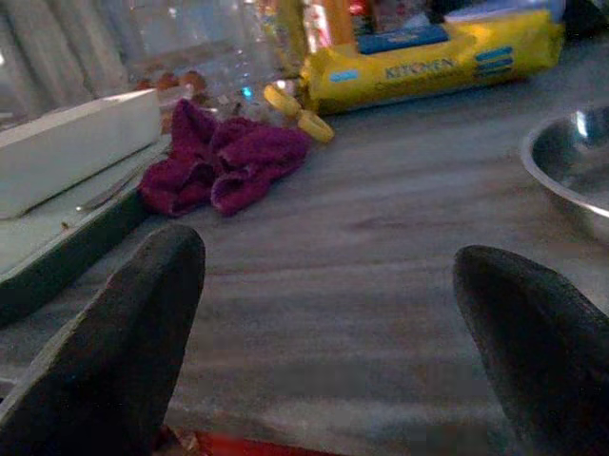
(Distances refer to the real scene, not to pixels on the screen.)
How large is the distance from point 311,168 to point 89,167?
207 millimetres

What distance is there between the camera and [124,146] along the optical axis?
0.38m

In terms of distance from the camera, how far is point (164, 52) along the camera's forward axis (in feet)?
2.53

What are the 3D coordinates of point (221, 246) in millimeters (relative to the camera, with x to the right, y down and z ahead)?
(-53, 10, 235)

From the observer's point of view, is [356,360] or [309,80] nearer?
[356,360]

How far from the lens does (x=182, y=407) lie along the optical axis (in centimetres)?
14.2

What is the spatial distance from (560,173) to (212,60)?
66.7 centimetres

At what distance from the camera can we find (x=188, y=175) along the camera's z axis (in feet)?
0.96

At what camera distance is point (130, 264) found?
0.250ft

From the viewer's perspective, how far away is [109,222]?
0.27 m

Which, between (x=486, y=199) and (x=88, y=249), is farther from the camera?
(x=88, y=249)

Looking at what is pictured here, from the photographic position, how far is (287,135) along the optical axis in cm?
30.1

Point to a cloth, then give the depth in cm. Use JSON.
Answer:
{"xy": [221, 166], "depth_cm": 28.8}

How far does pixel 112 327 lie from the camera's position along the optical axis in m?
0.06

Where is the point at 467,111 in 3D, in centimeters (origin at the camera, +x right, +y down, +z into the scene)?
(14.6, -10.8, 34.5)

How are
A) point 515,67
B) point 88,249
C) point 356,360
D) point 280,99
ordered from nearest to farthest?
point 356,360, point 88,249, point 280,99, point 515,67

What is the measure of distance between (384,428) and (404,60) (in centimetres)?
34.6

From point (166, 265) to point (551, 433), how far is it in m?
0.08
